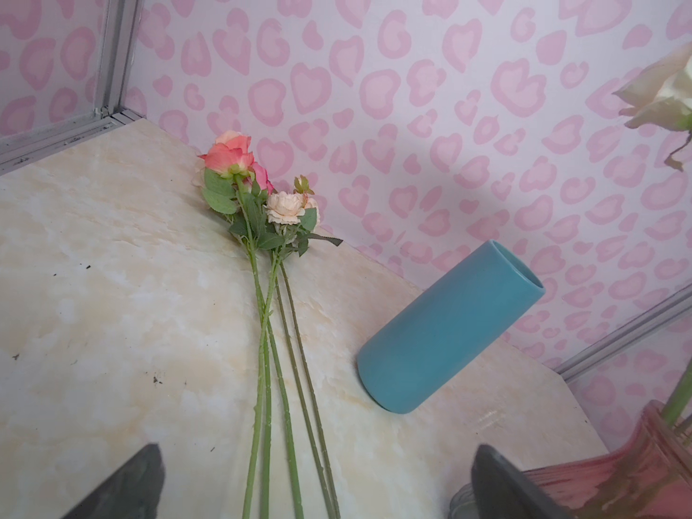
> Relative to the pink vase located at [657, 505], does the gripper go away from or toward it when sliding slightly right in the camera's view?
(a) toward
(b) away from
(a)
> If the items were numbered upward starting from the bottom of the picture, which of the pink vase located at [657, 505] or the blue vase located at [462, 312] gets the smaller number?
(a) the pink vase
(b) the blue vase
(a)
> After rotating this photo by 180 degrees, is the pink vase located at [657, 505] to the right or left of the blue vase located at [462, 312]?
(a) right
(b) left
(b)
